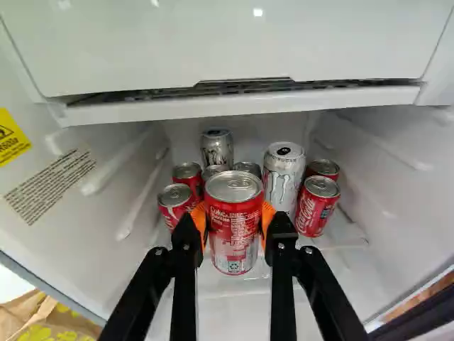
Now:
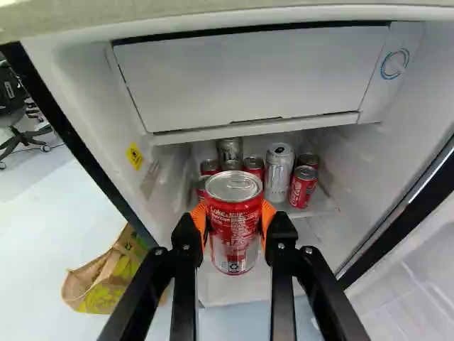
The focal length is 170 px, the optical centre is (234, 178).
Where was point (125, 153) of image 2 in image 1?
out of view
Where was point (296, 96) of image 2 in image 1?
[319, 35]
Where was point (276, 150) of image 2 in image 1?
[279, 152]
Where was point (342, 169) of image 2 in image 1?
[375, 183]
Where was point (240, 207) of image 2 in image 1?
moved
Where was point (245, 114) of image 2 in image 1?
[223, 69]
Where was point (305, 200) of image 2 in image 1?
[319, 226]
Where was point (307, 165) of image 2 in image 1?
[322, 175]
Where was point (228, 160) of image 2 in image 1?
[211, 165]
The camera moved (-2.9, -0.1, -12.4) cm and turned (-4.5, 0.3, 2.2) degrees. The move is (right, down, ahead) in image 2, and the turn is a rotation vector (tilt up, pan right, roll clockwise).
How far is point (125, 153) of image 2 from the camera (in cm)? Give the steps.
In image 1: out of view, so can't triangulate
Depth by eye ≈ 20.8 cm
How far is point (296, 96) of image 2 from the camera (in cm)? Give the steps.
In image 1: (319, 35)
Lens distortion: small
Corrected for the turn = (319, 35) rotated by (4.5, -0.3, -2.2) degrees = (318, 7)
Disparity in y = 7 - 96 = -89 px
Pixels from centre = 7 - 178 = -171 px
Depth = (focal length * move down - pixels from centre * move ahead) / disparity = (170 * (-0.1) - (-171) * (-12.4)) / (-89) = (-17 - 2120.4) / (-89) = -2137.4 / (-89) = 24.0 cm
